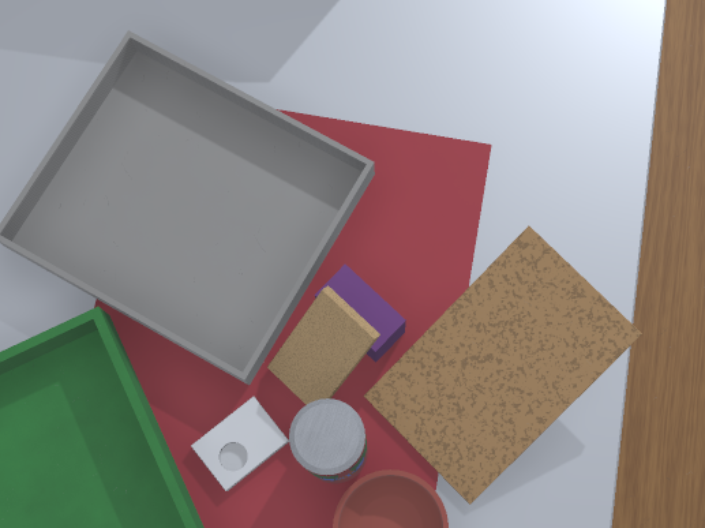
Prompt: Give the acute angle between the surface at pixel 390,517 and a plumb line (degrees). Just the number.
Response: 90

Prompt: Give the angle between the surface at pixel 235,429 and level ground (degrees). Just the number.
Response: 0

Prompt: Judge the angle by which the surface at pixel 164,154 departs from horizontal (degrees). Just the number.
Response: 0

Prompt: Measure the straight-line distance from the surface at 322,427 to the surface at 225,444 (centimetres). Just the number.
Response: 15

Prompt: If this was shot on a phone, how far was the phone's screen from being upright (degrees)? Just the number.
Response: 75

